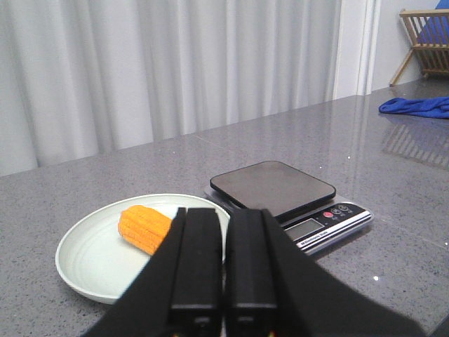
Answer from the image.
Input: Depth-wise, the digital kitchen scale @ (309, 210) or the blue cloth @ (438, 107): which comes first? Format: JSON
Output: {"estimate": "digital kitchen scale"}
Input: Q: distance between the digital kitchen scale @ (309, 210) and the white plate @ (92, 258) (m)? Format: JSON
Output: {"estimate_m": 0.274}
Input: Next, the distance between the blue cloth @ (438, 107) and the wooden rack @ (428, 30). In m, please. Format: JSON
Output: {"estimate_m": 0.509}
